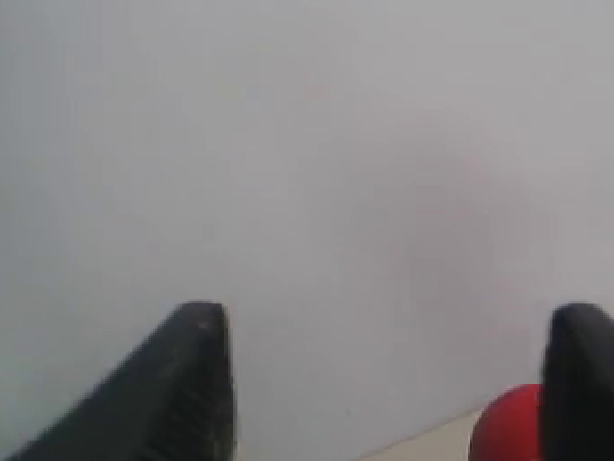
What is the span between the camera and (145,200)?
77.9 cm

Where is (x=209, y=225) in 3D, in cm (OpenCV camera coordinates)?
(-8.3, -0.5, 76.9)

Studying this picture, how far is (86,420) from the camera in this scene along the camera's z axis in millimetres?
90

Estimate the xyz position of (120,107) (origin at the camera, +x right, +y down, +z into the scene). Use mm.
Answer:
(-157, -104, 751)

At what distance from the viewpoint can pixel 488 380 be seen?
74.3 cm

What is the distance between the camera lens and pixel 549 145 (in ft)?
2.130

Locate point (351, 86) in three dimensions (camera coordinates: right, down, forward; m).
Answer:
(0.034, -0.112, 0.680)

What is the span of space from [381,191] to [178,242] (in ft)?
0.632

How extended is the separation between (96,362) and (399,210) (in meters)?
0.335

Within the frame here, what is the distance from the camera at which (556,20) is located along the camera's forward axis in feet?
2.009

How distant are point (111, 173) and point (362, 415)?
0.304m

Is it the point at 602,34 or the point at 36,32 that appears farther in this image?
the point at 36,32

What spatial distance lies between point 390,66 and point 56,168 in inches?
12.53

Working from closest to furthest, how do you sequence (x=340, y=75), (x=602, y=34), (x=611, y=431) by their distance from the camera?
(x=611, y=431)
(x=602, y=34)
(x=340, y=75)

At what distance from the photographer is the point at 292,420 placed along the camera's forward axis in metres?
0.820

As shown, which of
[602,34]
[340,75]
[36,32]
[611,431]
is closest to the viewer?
[611,431]

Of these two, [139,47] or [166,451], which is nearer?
[166,451]

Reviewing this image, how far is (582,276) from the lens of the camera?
68.3cm

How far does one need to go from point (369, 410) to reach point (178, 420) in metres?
0.710

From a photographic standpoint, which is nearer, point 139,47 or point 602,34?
point 602,34

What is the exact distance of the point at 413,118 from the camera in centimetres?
67.4

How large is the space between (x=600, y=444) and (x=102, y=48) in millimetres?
691

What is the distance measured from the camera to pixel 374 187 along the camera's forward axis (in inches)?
27.86
